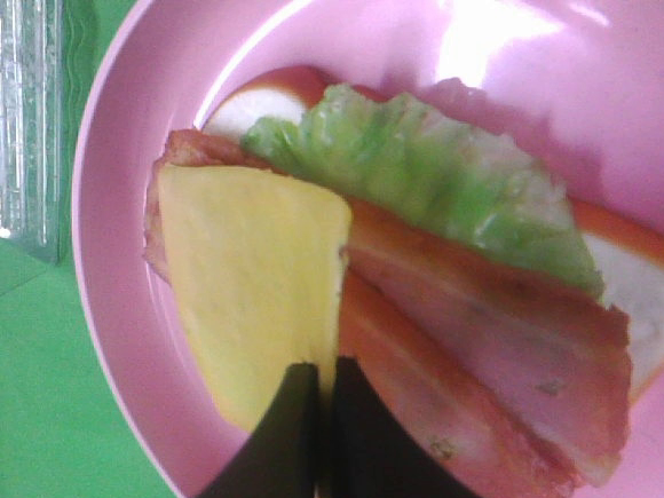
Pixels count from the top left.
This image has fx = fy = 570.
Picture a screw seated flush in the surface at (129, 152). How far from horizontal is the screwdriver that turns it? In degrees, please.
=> Approximately 39 degrees
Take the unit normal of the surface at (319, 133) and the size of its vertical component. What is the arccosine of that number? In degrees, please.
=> Approximately 20 degrees
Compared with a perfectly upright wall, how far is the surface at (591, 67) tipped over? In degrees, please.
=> Approximately 78 degrees
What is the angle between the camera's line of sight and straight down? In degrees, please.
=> Approximately 32 degrees
